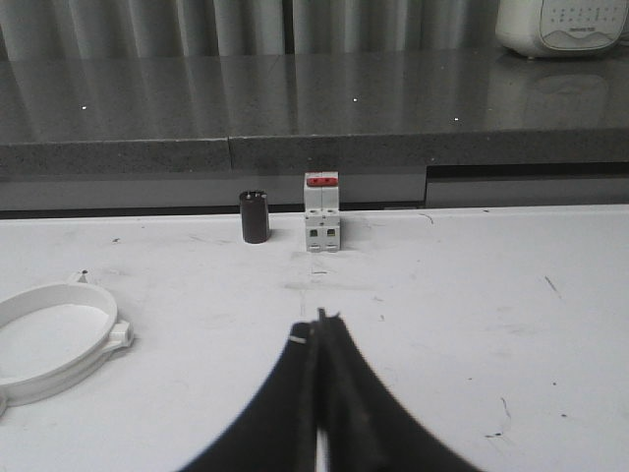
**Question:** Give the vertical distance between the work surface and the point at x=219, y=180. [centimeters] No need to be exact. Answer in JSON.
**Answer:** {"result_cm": 4}

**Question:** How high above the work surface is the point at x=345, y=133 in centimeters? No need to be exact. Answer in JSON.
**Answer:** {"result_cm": 9}

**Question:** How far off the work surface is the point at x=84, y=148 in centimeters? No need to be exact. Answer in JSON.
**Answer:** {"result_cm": 9}

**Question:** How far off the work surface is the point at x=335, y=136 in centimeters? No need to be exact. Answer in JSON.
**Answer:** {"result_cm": 9}

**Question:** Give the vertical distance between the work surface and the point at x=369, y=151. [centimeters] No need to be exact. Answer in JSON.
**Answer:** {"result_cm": 8}

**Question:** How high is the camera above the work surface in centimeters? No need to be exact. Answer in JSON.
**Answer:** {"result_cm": 26}

